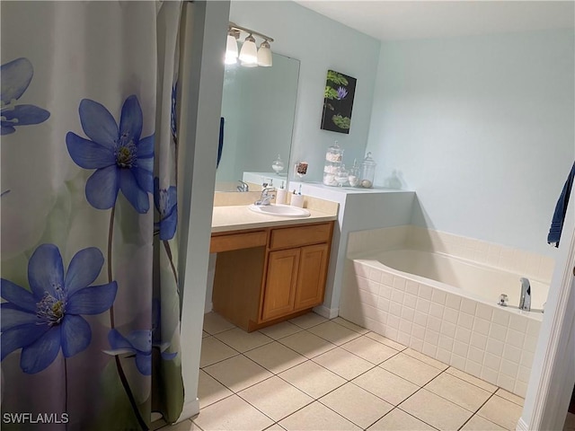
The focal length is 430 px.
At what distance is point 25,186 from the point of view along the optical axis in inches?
51.1

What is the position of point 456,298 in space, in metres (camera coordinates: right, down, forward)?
(1.06, 0.52, 2.68)

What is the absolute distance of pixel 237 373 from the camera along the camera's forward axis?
240 cm

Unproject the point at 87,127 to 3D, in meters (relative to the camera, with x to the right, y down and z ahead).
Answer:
(-0.64, -0.28, 1.37)

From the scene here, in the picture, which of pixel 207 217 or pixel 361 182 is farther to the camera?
pixel 361 182

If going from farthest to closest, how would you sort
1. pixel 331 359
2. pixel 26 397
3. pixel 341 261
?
pixel 341 261 → pixel 331 359 → pixel 26 397

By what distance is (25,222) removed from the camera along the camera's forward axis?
4.31 ft

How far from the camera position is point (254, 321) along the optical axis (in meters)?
2.86

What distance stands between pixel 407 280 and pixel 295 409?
1.21 meters

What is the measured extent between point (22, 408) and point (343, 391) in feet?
5.04

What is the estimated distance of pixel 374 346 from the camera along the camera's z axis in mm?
2908

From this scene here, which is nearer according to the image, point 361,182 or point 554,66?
point 554,66

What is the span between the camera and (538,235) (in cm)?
321

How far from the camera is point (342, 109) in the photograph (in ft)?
12.2

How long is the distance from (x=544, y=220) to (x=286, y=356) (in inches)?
84.4

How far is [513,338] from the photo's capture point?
2479 millimetres

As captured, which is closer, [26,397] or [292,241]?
[26,397]

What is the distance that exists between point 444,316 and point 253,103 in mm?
1918

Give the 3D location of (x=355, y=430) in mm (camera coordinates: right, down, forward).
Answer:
(319, 1013, 2025)

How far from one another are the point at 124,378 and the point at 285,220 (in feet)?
4.69

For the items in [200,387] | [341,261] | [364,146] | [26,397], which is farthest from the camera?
[364,146]

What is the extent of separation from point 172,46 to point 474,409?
2297 millimetres

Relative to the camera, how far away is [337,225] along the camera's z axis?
3.17m
